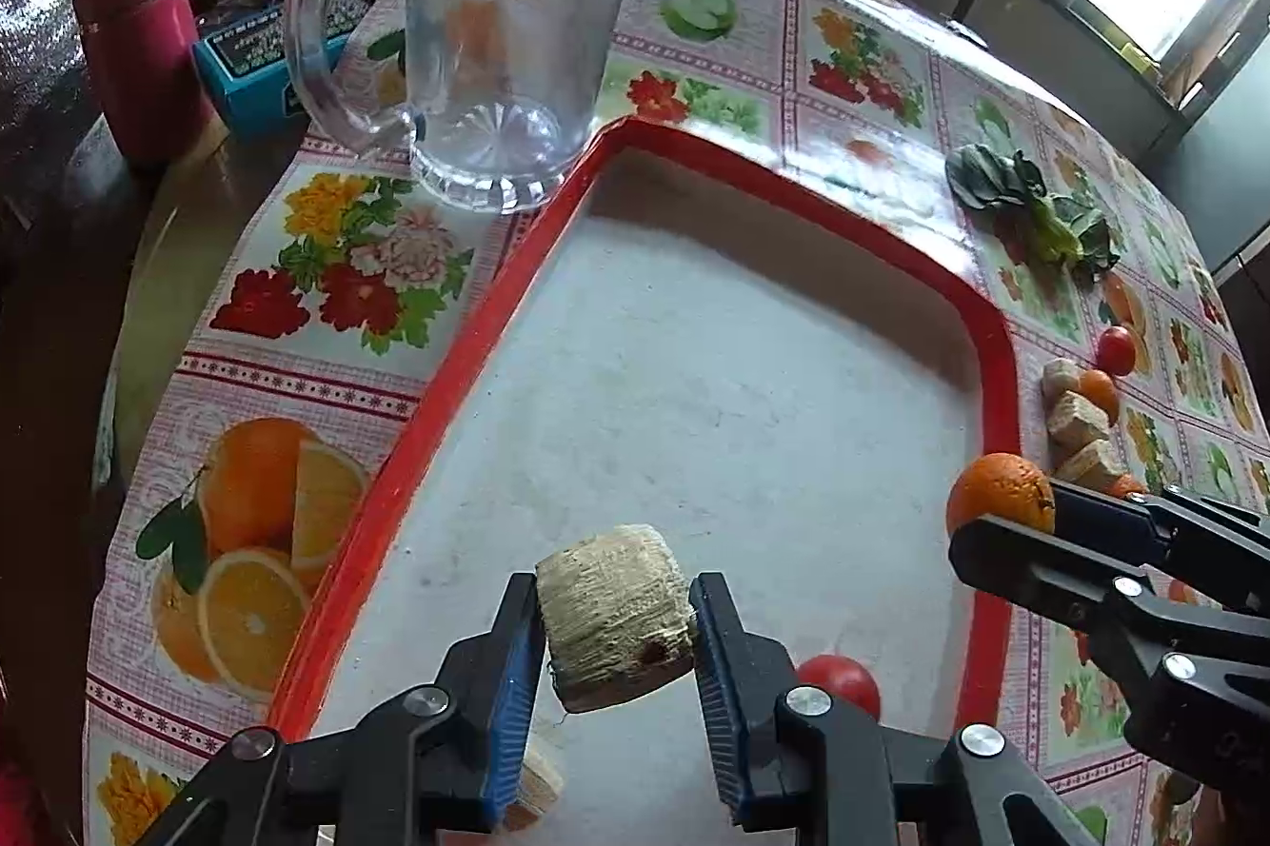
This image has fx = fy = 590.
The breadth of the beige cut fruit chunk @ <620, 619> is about 2.6 centimetres.
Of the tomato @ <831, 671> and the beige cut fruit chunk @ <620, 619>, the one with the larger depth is the tomato.
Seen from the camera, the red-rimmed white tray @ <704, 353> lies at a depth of 21.6 centimetres.
